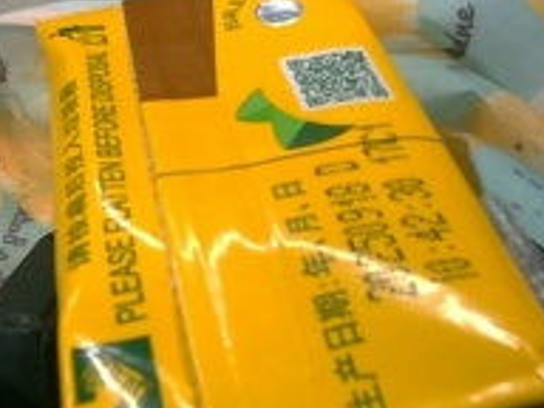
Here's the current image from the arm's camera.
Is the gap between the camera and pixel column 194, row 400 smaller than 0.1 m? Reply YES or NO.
YES
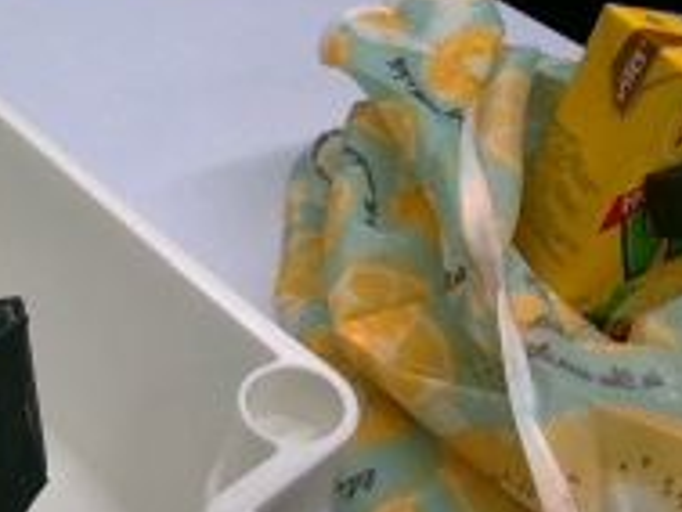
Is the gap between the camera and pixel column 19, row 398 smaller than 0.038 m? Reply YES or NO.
NO
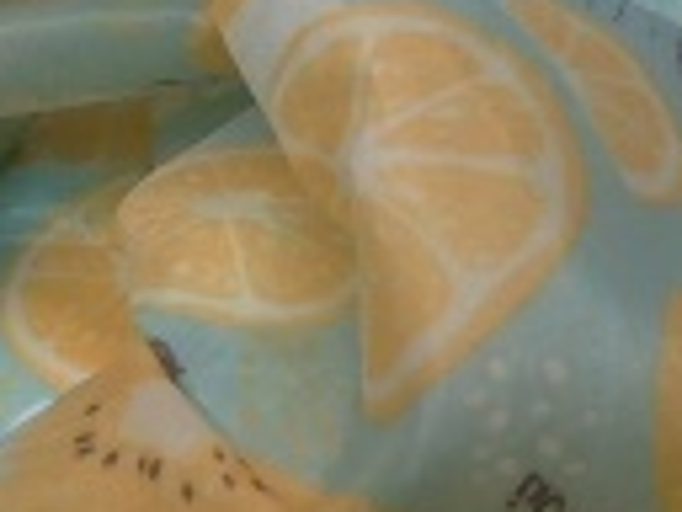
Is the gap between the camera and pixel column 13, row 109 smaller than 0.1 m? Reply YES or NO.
NO
